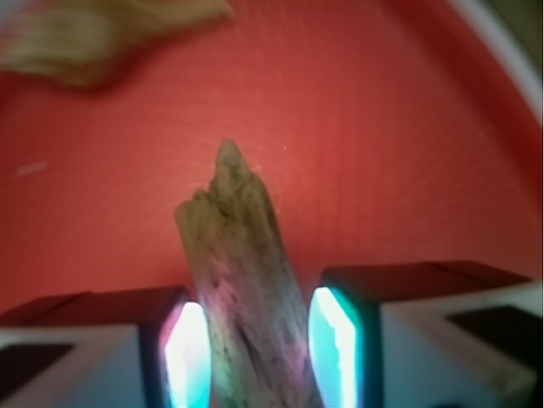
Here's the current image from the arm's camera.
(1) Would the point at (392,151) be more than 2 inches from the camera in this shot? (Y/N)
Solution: Y
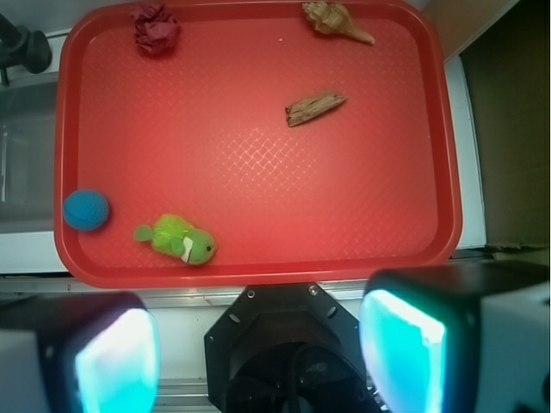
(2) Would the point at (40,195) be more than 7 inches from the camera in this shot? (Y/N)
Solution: Y
